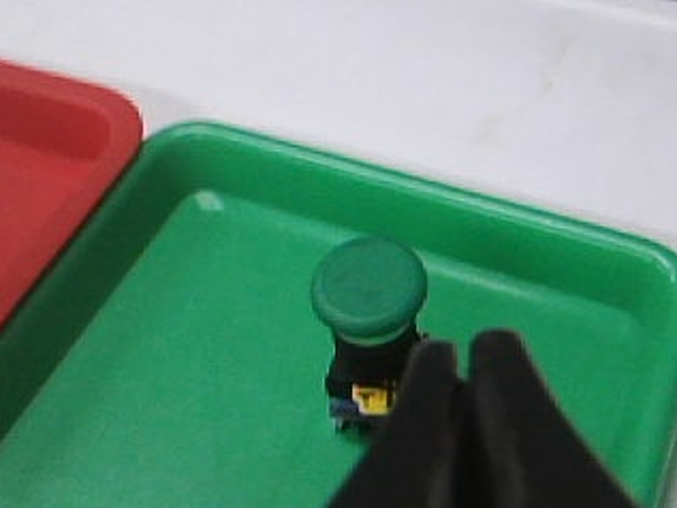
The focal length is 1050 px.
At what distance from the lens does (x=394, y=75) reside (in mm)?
520

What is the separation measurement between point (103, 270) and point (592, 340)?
0.199m

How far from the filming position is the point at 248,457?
398mm

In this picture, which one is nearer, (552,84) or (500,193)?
(500,193)

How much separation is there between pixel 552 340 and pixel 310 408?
0.318 feet

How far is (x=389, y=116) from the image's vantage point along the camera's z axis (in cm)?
50.3

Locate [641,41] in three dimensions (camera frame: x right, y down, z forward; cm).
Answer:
(15.4, -10.7, 51.7)

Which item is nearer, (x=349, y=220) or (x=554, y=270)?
(x=554, y=270)

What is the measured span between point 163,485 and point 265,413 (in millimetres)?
43

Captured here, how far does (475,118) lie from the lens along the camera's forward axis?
49.6cm

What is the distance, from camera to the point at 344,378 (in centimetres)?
36.7

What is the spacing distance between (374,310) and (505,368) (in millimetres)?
234

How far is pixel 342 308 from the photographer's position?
340 millimetres

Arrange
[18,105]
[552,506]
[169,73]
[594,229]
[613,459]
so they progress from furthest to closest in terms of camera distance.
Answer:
[169,73], [18,105], [594,229], [613,459], [552,506]

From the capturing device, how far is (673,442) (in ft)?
1.196

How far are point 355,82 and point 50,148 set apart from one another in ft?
0.477

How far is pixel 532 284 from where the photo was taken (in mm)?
430

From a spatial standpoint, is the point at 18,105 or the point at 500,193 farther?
the point at 18,105

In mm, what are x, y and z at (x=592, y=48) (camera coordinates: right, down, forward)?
(129, -104, 518)

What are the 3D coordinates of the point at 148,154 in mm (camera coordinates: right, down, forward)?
(-82, -43, 465)

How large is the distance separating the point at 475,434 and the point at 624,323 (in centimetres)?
33.9

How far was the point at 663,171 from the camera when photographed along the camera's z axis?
1.517 feet

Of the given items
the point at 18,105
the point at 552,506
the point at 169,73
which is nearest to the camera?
the point at 552,506
